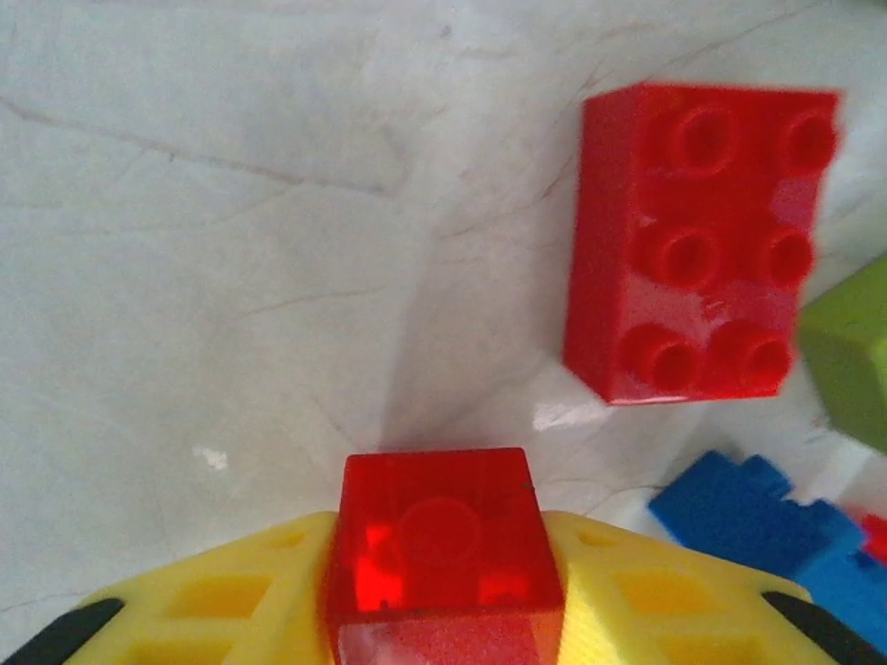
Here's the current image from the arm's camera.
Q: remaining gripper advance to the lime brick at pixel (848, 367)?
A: 0.018m
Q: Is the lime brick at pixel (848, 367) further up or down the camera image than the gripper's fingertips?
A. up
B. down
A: A. up
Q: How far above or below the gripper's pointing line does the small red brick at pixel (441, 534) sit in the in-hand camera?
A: up 0.013m
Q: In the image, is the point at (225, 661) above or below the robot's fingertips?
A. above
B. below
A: B. below
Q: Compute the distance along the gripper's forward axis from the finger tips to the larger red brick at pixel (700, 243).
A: 0.007m
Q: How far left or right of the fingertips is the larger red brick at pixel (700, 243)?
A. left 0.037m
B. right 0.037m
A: B. right 0.037m
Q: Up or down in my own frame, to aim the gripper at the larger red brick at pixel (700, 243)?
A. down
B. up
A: B. up
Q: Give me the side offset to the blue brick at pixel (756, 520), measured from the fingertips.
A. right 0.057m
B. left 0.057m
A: A. right 0.057m
